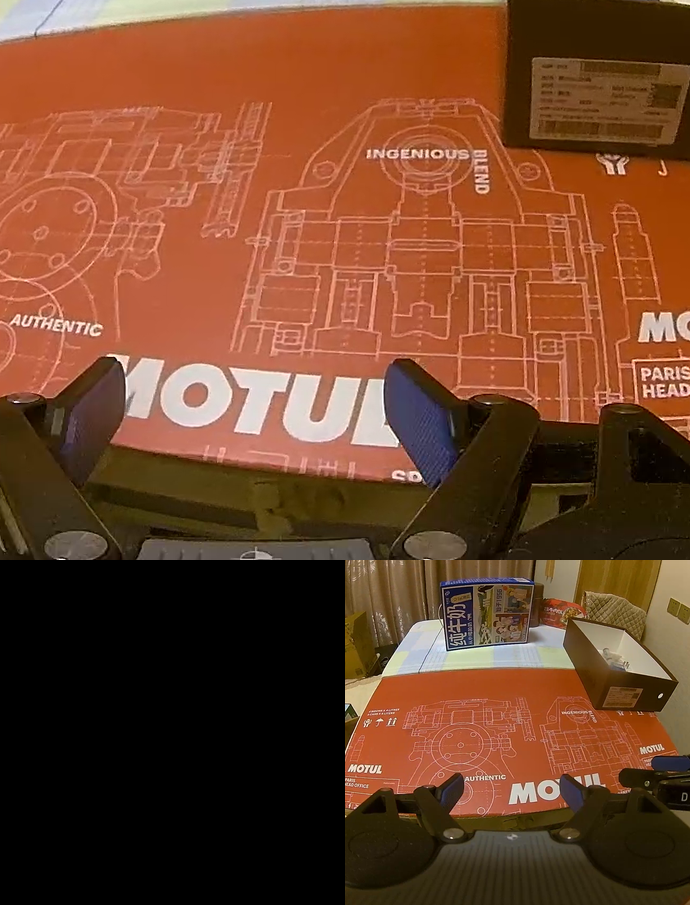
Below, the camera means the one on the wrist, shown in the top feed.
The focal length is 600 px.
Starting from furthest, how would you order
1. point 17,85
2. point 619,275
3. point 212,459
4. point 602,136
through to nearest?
point 17,85 > point 602,136 > point 619,275 > point 212,459

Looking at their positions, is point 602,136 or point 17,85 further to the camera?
point 17,85

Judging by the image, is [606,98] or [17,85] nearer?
[606,98]

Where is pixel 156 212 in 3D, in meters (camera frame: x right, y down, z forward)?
(-0.123, -0.044, 0.388)

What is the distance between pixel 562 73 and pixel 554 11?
0.043 m

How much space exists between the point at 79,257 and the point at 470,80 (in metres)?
0.304

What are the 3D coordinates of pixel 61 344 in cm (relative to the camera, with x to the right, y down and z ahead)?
(-16.6, 4.1, 33.6)

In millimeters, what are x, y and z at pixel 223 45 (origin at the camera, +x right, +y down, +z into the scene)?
(-100, -198, 488)

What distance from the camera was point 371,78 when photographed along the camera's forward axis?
0.443 metres

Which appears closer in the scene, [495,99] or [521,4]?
[521,4]

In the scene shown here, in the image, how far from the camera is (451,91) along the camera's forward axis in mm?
426

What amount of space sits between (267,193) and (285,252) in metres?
0.050

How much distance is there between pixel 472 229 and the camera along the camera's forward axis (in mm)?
355

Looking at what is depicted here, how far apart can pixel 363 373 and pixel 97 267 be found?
0.182 meters

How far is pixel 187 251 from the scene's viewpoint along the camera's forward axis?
1.205 feet

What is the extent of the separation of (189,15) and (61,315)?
1.060 feet

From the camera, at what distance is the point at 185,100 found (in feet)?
1.481

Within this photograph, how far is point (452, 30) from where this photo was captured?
46.8 cm

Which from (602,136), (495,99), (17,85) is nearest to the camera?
(602,136)

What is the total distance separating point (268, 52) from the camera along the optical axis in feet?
1.563

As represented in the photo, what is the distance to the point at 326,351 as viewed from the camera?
0.321 metres

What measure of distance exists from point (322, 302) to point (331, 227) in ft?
0.170

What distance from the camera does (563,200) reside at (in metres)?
0.359
